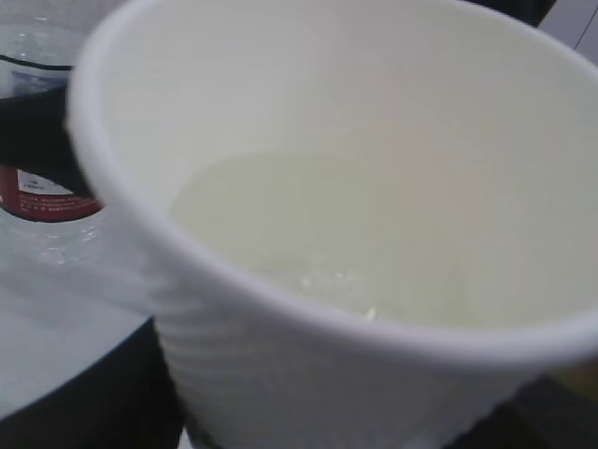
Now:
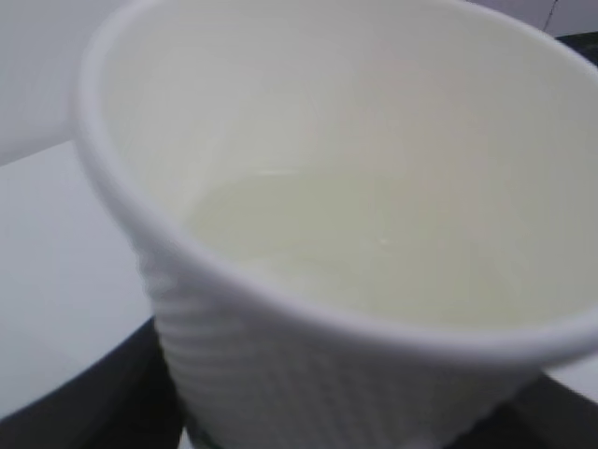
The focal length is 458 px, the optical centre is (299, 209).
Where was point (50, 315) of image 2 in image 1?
out of view
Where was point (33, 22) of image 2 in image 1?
out of view
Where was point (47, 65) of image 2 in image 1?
out of view
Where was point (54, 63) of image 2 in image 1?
out of view
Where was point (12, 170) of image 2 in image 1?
out of view
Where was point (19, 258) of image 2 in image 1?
out of view
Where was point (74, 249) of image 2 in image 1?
out of view
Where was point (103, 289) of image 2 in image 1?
out of view
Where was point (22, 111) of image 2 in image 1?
out of view
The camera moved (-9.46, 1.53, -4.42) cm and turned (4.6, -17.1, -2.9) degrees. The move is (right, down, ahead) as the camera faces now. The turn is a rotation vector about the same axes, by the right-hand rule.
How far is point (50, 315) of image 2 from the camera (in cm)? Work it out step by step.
Match in image 1: out of view, so can't triangulate
Estimated depth ≈ 25.0 cm
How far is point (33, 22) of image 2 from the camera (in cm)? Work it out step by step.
Match in image 1: out of view, so can't triangulate
Estimated depth ≈ 37.8 cm
